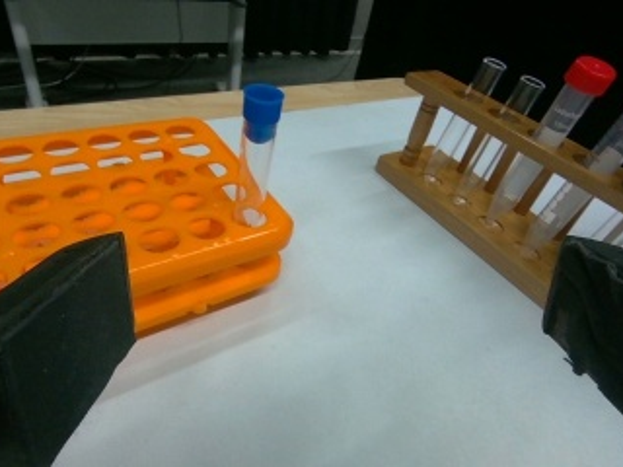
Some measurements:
Of pixel (67, 71) and pixel (259, 331), which has the smaller depth?
Going with pixel (259, 331).
depth from camera for pixel (234, 255)
Measure in cm.
Roughly 19.6 centimeters from the viewpoint.
What's the distance to pixel (444, 427) from the camera position, in cm?
It's roughly 19.7 centimeters from the lens.
Estimate the camera's range to pixel (331, 314). Measure in cm.
Approximately 23.4 centimeters.
Say which is nearer to the lens: pixel (507, 261) or pixel (250, 325).
It's pixel (250, 325).
Kindly provide the distance between pixel (444, 427) and pixel (259, 331). Measure in cm.
I get 9.9 centimeters.
